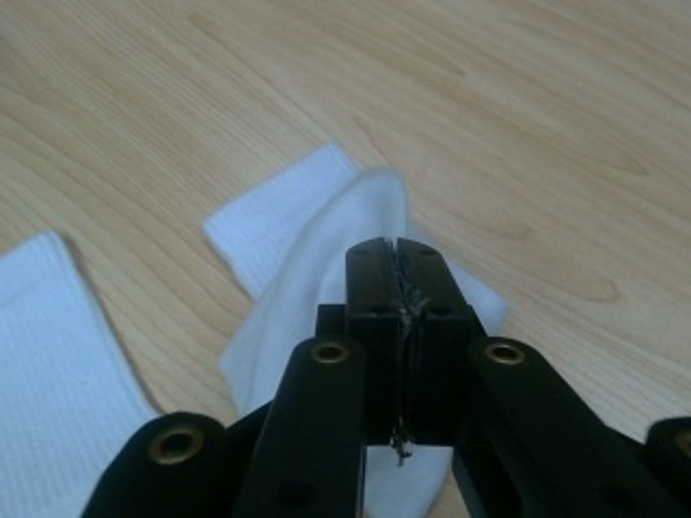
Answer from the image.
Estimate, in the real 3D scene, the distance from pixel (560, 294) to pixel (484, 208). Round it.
0.05m.
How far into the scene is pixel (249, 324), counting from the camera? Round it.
0.18m.
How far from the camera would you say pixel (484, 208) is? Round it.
0.21m.
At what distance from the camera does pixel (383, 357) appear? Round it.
0.08m.
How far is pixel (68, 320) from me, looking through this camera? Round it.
0.18m.
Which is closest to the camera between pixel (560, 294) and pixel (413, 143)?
Pixel (560, 294).
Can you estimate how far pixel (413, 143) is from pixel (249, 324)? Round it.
0.11m.
